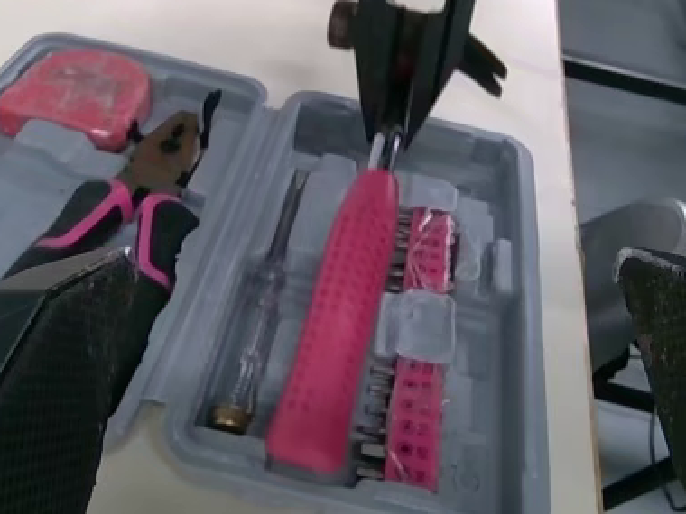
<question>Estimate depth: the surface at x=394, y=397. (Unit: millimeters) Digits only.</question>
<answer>237</answer>
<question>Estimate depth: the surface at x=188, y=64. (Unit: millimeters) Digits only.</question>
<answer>334</answer>
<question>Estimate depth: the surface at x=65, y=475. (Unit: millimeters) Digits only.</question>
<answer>75</answer>
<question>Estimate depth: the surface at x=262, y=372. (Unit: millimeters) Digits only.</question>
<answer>241</answer>
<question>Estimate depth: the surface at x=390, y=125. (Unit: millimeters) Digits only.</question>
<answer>263</answer>
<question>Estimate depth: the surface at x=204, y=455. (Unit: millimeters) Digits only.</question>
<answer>207</answer>
